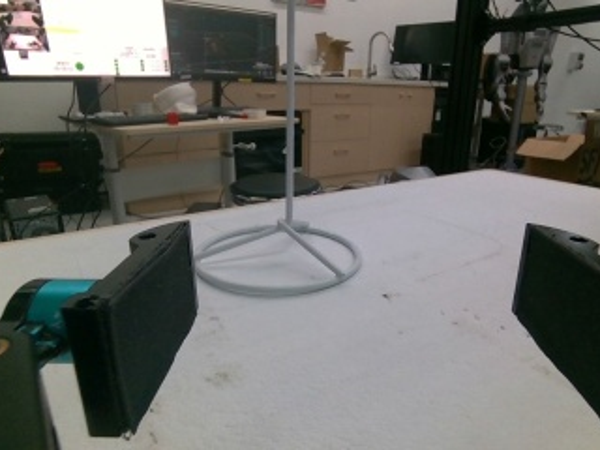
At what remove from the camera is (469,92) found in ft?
4.946

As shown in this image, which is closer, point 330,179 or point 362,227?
point 362,227

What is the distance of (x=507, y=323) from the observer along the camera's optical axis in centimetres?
24.6

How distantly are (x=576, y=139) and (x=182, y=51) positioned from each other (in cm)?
203.0

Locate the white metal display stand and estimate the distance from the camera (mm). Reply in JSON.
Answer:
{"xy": [280, 257], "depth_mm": 345}

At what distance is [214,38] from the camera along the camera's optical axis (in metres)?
1.856

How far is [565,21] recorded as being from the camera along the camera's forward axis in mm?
1126

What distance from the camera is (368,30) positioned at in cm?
344.7

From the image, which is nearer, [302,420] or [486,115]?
[302,420]

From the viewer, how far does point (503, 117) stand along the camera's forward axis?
11.121 ft

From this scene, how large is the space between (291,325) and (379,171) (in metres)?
3.341

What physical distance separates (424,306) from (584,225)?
279 millimetres

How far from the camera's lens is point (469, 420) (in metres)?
0.175

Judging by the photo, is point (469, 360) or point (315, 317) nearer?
point (469, 360)

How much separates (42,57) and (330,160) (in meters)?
2.103

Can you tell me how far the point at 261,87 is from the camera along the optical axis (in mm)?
2726

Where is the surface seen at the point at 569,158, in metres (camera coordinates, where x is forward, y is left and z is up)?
(2.001, -1.365, 0.338)

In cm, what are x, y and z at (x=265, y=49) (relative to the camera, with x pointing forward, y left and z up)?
(198.0, 16.7, 85.2)
